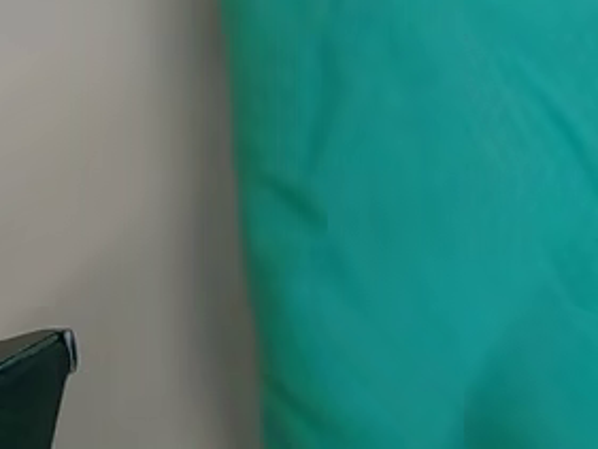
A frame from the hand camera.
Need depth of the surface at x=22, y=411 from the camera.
Approximately 9 centimetres.
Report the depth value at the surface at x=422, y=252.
15 centimetres from the camera.
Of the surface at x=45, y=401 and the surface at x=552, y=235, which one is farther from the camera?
The surface at x=552, y=235, I'd say.
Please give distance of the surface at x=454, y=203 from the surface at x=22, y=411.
I get 9 centimetres.
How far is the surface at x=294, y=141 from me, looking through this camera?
Estimated at 15 centimetres.
